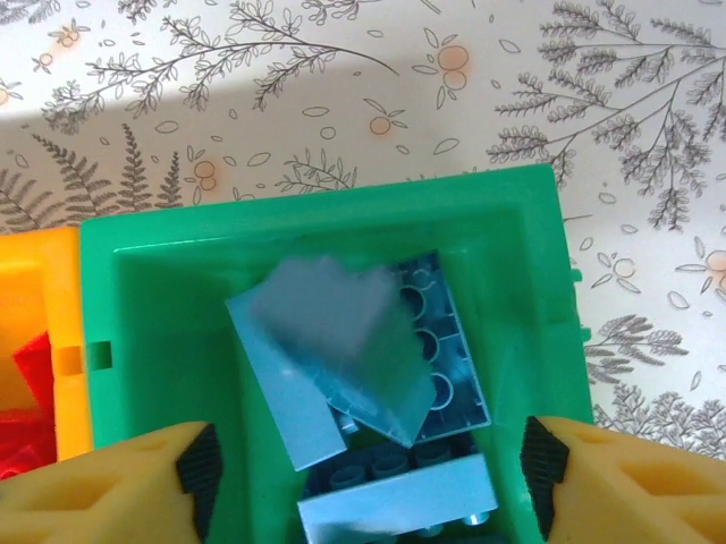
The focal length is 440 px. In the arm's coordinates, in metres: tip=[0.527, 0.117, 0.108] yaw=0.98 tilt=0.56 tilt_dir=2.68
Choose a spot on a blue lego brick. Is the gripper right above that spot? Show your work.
Blue lego brick: pixel (379, 492)
Going straight down, the gripper lands at: (381, 405)
Gap right in the image ~ -0.002 m
Gap up in the image ~ -0.030 m
Image right, in the arm's axes = (cos(yaw), sin(yaw)) = (cos(0.98), sin(0.98)) = (0.557, 0.830)
Image up, in the arm's axes = (-sin(yaw), cos(yaw)) = (-0.830, 0.557)
Move = gap right * image right + gap up * image up = -0.002 * (0.557, 0.830) + (-0.030) * (-0.830, 0.557) = (0.024, -0.018) m
Goal = tip + move = (0.527, 0.117) + (0.024, -0.018) = (0.551, 0.099) m
Length of the move = sqrt(0.024**2 + (-0.018)**2) = 0.030 m
Lined up (within 0.02 m)? 0.030 >= 0.02, so no
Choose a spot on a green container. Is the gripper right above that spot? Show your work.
Green container: pixel (167, 363)
Going straight down, the gripper lands at: (381, 405)
Gap right in the image ~ -0.060 m
Gap up in the image ~ 0.014 m
Image right, in the arm's axes = (cos(yaw), sin(yaw)) = (cos(0.98), sin(0.98)) = (0.557, 0.830)
Image up, in the arm's axes = (-sin(yaw), cos(yaw)) = (-0.830, 0.557)
Move = gap right * image right + gap up * image up = -0.060 * (0.557, 0.830) + 0.014 * (-0.830, 0.557) = (-0.045, -0.042) m
Goal = tip + move = (0.527, 0.117) + (-0.045, -0.042) = (0.482, 0.075) m
Length of the move = sqrt((-0.045)**2 + (-0.042)**2) = 0.062 m
Lined up (within 0.02 m)? 0.062 >= 0.02, so no
